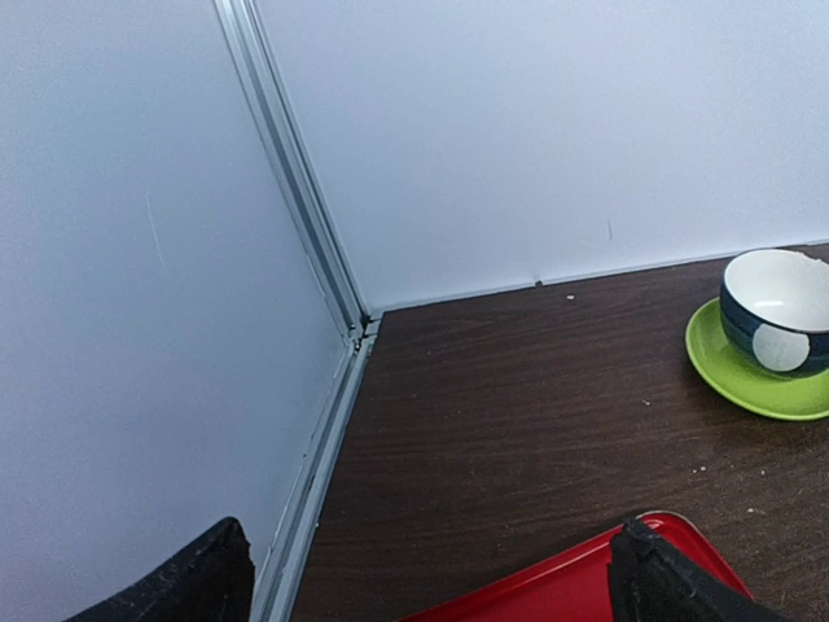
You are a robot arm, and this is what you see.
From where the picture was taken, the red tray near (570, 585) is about 20 centimeters away.
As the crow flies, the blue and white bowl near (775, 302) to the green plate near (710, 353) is 8 centimeters.
